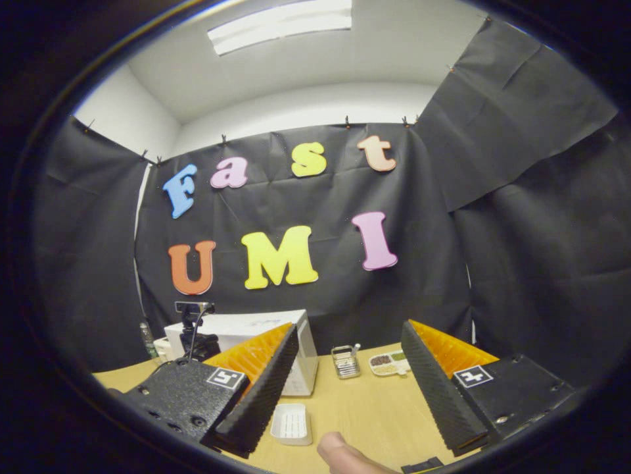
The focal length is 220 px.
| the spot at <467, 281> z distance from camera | 812 mm. |
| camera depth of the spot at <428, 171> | 966 mm. |
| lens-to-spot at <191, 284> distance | 920 mm. |
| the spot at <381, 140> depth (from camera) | 1077 mm. |
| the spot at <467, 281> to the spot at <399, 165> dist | 780 mm. |
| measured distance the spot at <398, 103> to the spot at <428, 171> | 803 mm. |
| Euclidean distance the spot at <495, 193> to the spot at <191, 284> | 1444 mm. |
